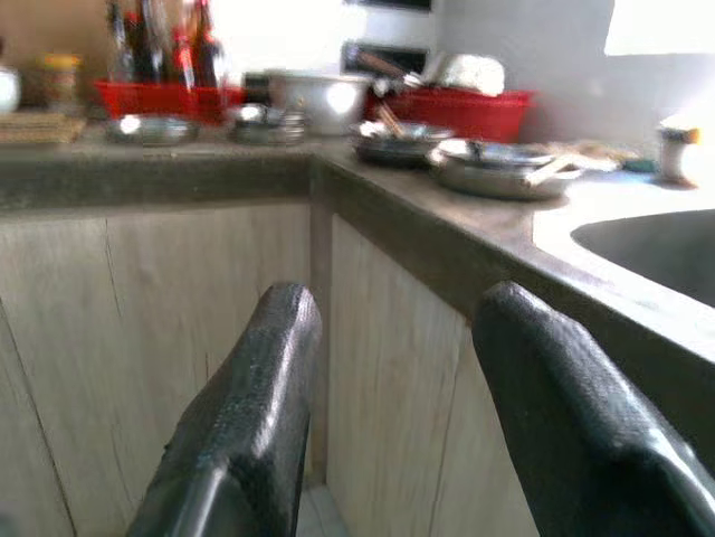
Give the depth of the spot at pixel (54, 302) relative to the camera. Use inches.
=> Maybe 28.1 in.
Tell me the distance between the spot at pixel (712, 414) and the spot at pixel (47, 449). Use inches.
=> 38.2 in or so.
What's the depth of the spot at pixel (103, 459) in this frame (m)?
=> 0.861 m or so.
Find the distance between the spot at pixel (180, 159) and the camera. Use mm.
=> That's 705 mm.
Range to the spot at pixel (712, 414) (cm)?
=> About 23.4 cm.
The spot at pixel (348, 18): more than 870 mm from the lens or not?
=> yep
